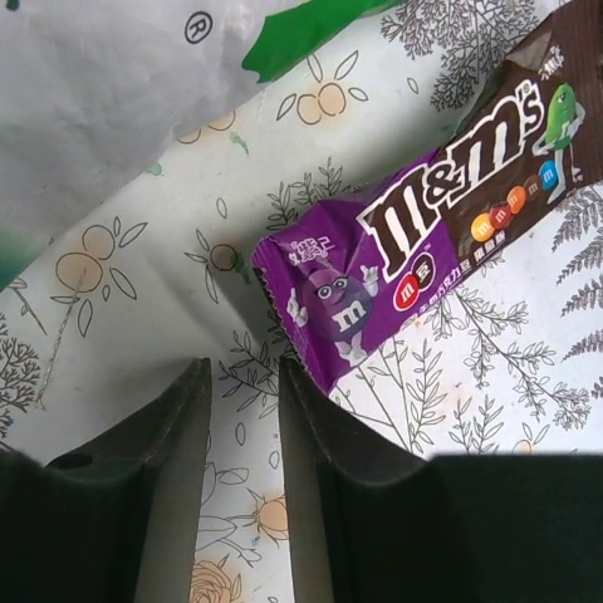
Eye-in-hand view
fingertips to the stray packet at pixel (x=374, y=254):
5.5 cm
